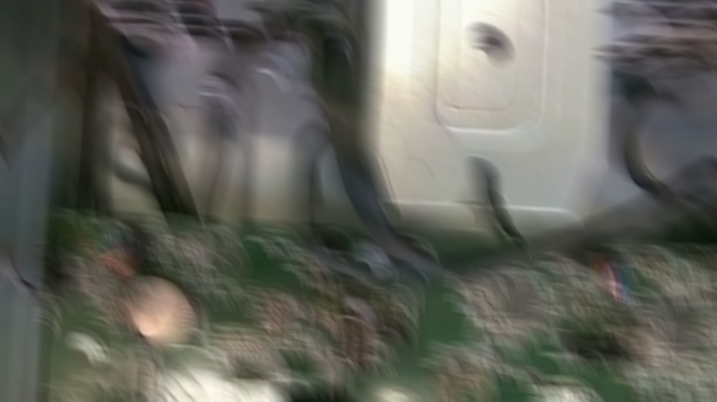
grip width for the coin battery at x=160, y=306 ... 20 millimetres
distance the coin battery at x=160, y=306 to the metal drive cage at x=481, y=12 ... 133 millimetres
